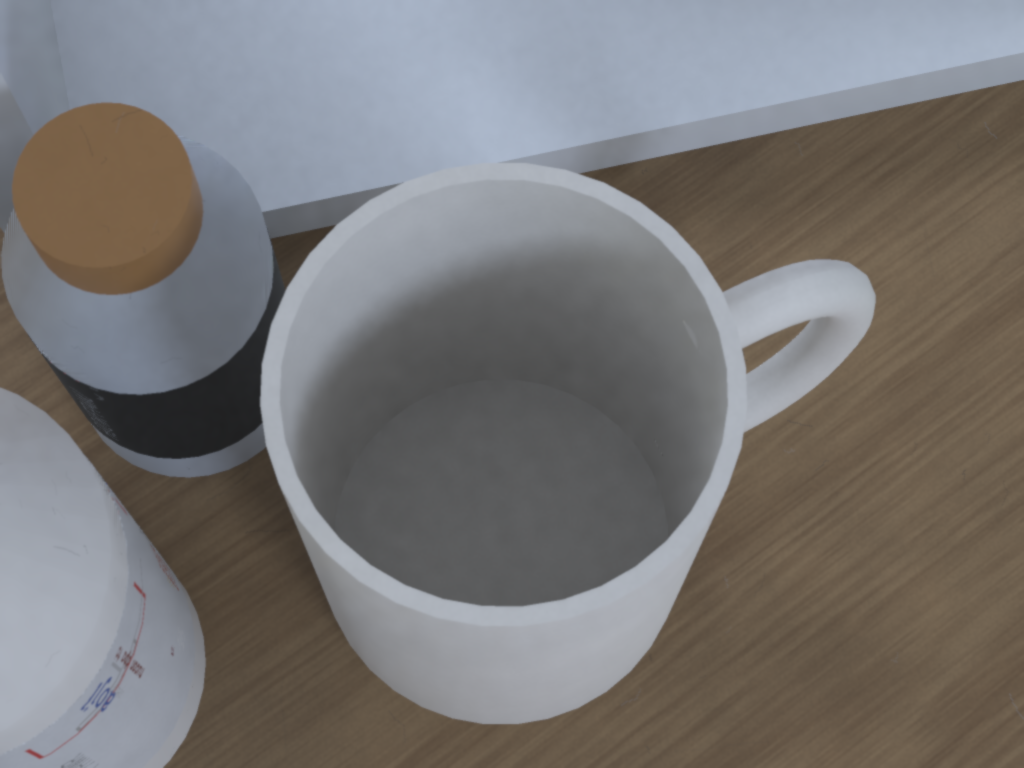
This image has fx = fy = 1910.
From where the camera is, is the mug at column 522, row 425 the more distant one compared to the bottle at column 145, row 285? Reply YES or NO.
YES
From where the camera is, is the spot at column 705, row 365 the more distant one compared to the spot at column 461, row 335? Reply YES or NO.
NO
please estimate depth for the spot at column 164, row 455
roughly 0.391 metres
